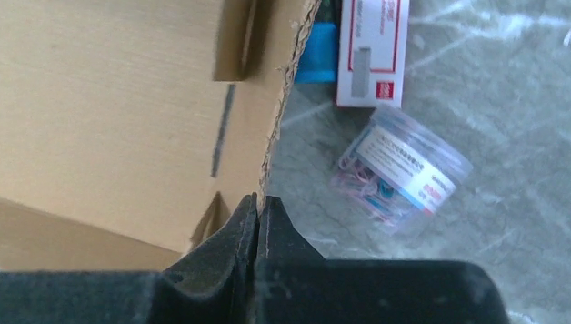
Prompt: Give me the range from the camera to the point at (x=512, y=176). (in cm) No need to be exact. Write numbers in words.
Response: twenty-four centimetres

Prompt: I want to know how far the point at (x=434, y=142) is from the camera. (in cm) No need to be exact. Write numbers in words.
Response: nineteen centimetres

Prompt: Looking at this photo, what's the depth of the point at (x=409, y=76)? (in cm) No need to be exact. Write numbers in words.
Response: twenty-four centimetres

